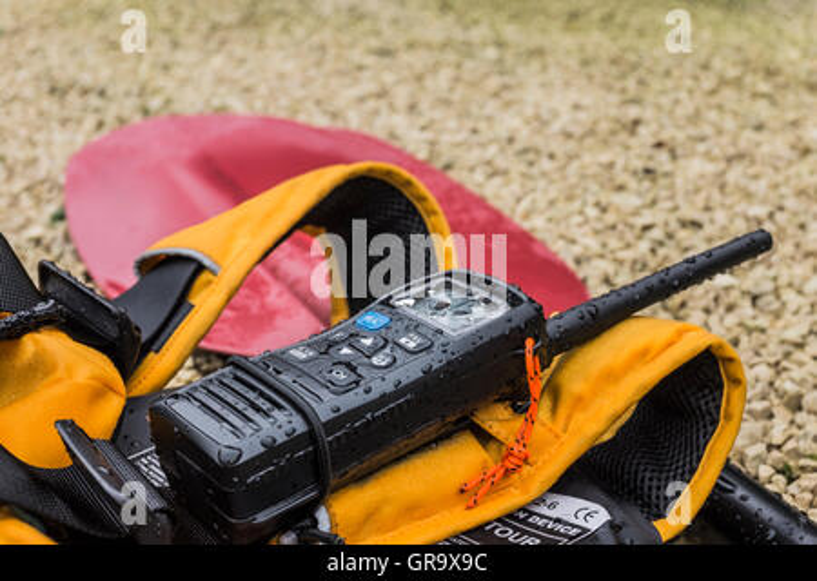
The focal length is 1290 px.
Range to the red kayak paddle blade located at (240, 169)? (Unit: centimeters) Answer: ~77.0 centimetres
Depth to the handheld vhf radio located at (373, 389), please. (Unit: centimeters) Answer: ~41.6 centimetres
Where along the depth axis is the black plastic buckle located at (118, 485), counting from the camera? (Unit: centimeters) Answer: ~40.9 centimetres
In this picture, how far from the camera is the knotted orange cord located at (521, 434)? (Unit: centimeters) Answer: ~45.2 centimetres
